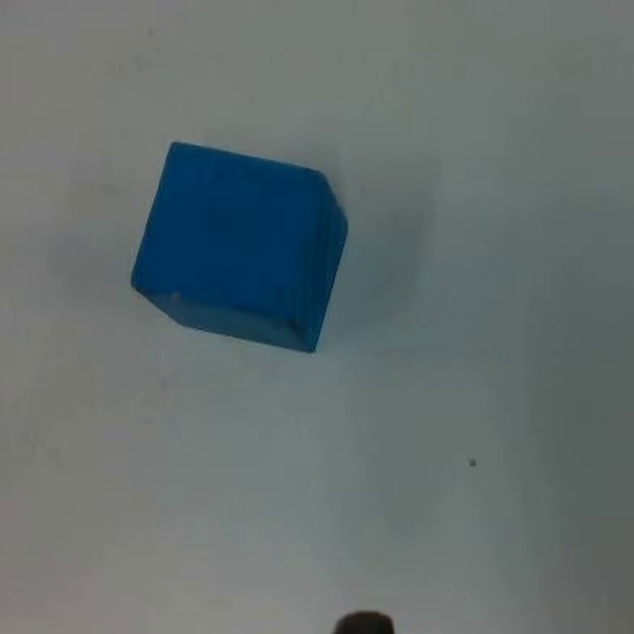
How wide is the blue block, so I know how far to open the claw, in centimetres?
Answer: 6.6 cm
